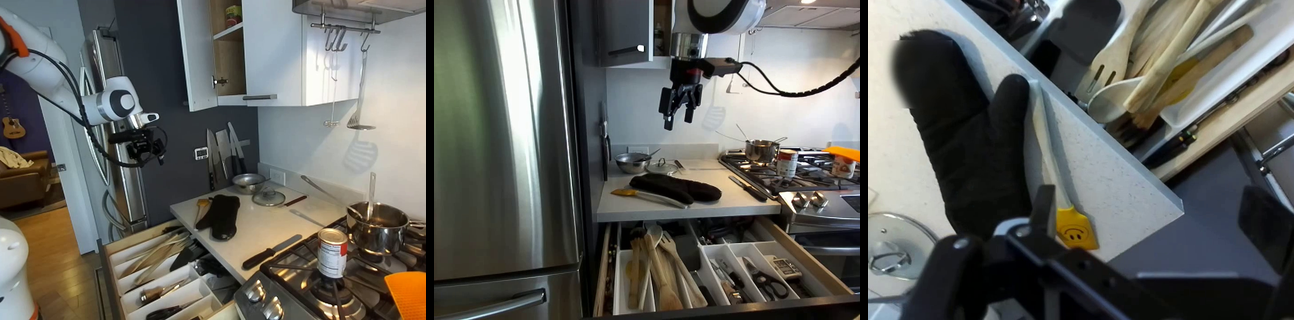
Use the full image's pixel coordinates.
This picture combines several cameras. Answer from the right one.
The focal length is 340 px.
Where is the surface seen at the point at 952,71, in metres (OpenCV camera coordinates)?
(-0.162, -0.111, 0.431)

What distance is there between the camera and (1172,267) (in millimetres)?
498

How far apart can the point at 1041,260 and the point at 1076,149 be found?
16.22 inches

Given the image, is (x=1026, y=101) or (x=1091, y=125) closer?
(x=1026, y=101)

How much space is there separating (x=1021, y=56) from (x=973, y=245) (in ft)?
1.341

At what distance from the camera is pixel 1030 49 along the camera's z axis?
21.78 inches

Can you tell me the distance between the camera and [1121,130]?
1.880 ft

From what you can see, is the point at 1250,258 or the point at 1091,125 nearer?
the point at 1250,258

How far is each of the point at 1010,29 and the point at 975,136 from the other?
0.182 metres

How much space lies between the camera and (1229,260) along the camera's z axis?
1.430 feet

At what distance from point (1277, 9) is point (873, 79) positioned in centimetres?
59.6

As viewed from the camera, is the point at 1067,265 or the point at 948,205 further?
the point at 948,205

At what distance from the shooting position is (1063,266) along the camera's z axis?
90 mm

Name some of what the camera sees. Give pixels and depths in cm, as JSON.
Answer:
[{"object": "yellow-headed spatula", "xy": [1052, 161], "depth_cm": 49.8}, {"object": "black oven mitt", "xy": [976, 154], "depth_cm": 48.5}]

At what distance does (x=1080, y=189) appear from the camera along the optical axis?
54.3 cm

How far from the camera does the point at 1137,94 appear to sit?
1.736 ft

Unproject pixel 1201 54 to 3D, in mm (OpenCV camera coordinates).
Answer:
(191, -168, 545)

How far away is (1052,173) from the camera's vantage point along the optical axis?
50.8cm
